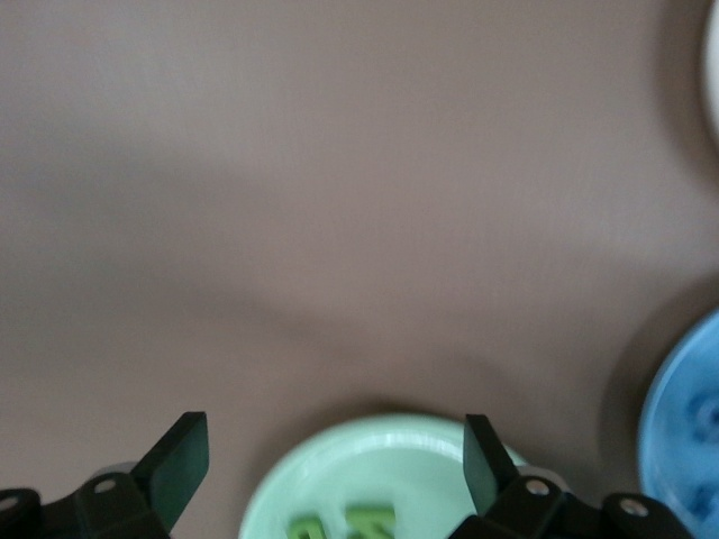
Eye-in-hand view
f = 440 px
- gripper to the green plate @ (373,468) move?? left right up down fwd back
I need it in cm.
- Head 1.7 centimeters right, 6.9 centimeters down and 10.2 centimeters forward.
